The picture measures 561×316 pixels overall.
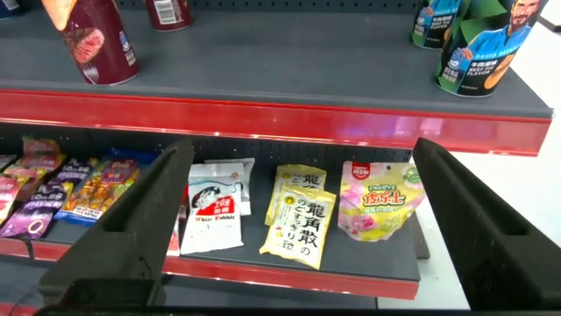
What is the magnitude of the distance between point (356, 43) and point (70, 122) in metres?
0.399

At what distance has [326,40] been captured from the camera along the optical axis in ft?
1.436

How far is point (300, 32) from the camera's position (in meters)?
0.465

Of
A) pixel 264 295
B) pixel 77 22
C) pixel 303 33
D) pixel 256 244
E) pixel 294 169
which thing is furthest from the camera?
pixel 264 295

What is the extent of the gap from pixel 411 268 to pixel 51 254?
826 millimetres

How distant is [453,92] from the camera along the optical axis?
1.057 feet

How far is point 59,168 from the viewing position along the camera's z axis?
843 mm

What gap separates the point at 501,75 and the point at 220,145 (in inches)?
25.25

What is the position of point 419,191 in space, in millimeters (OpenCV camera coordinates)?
(273, 67, 571)

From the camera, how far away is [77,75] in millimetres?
371

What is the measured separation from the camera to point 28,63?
0.409m

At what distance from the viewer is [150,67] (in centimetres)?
38.0

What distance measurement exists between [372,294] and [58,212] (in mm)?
756

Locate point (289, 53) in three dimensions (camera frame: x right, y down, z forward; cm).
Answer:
(1.3, -14.6, 40.6)

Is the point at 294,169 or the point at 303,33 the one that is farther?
the point at 294,169

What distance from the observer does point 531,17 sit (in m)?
0.263

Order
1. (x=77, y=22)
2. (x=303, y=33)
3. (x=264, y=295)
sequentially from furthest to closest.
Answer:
(x=264, y=295) > (x=303, y=33) > (x=77, y=22)

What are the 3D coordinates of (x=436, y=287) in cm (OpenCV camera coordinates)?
(62.9, 52.5, 117.4)

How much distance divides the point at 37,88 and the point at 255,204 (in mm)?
496

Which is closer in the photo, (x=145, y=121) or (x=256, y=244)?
(x=145, y=121)

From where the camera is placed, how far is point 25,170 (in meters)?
0.807

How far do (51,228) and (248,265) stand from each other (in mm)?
492

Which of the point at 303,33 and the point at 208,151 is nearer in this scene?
the point at 303,33
